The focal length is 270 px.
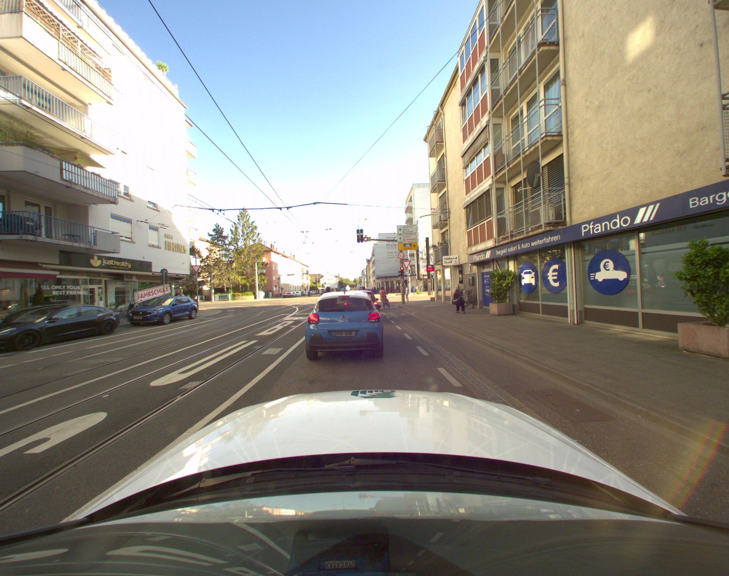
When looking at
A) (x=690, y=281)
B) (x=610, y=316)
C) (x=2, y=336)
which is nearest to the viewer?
(x=690, y=281)

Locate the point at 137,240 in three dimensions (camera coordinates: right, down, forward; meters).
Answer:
(-15.84, -3.11, 18.60)

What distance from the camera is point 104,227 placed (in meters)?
16.2

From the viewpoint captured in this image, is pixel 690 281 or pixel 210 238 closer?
pixel 690 281

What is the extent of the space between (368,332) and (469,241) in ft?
35.2

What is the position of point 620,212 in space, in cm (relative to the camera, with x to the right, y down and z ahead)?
(574, -168, 626)

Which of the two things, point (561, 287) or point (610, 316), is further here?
point (561, 287)

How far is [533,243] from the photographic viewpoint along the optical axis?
939cm

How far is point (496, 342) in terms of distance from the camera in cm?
666

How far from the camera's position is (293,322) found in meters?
12.9

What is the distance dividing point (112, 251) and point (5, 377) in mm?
12346

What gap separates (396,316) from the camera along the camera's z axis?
580 inches

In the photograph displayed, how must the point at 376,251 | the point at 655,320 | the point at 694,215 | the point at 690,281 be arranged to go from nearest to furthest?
the point at 690,281 < the point at 694,215 < the point at 655,320 < the point at 376,251

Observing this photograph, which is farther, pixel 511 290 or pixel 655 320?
pixel 511 290

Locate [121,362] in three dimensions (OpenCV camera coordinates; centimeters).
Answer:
(-586, 177, 644)

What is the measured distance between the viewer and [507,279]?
11275 mm

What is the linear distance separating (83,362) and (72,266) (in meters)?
12.2

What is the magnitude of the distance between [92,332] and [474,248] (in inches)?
689

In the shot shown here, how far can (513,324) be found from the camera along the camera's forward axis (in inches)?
348

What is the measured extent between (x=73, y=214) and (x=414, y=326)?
1970 centimetres

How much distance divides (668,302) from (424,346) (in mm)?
5241

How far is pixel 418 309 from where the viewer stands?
16.4 meters

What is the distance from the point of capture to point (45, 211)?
1430 cm
